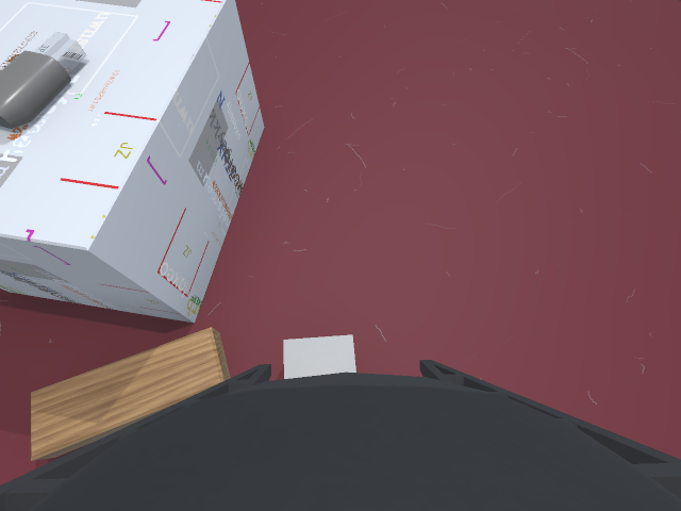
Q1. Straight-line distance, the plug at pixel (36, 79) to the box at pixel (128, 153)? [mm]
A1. I'd say 48 mm.

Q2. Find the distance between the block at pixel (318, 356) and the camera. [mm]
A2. The block at pixel (318, 356) sits about 160 mm away.

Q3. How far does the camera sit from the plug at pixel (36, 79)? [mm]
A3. Estimated at 131 mm.

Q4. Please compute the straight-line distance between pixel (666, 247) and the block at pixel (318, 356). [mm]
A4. 254 mm

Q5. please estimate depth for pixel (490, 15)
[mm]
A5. 348 mm.

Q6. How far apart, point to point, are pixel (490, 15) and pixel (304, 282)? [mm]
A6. Roughly 351 mm.

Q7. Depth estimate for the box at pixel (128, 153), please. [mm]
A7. Depth: 129 mm.

